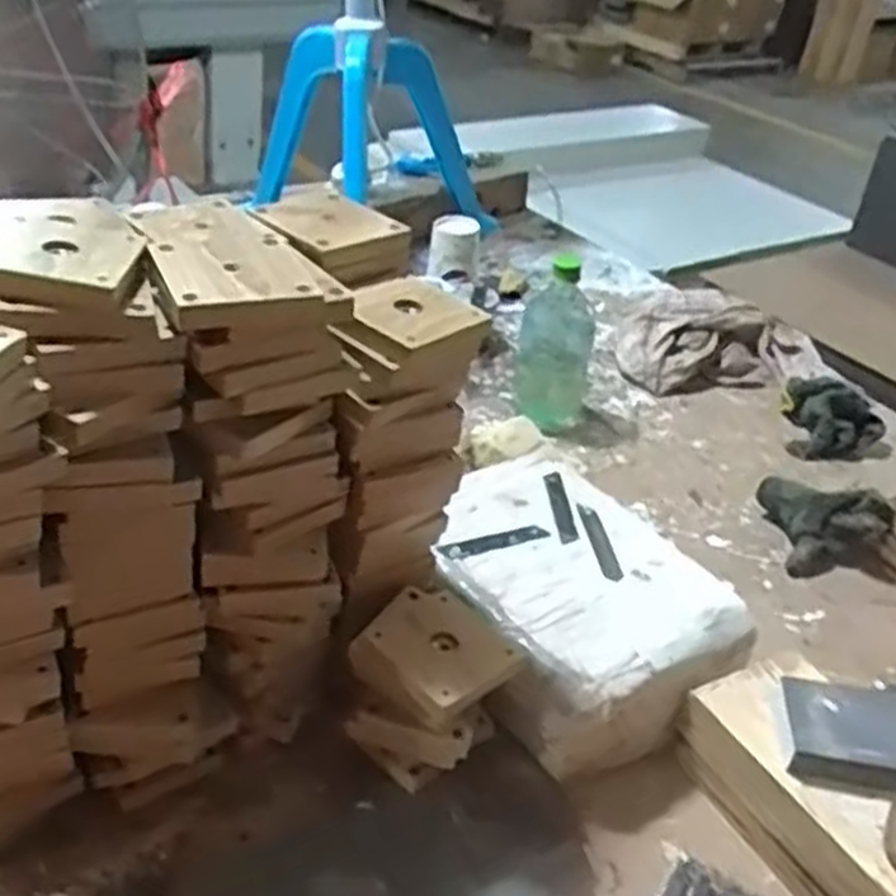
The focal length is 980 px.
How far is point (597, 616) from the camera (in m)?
0.78
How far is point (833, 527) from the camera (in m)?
0.95
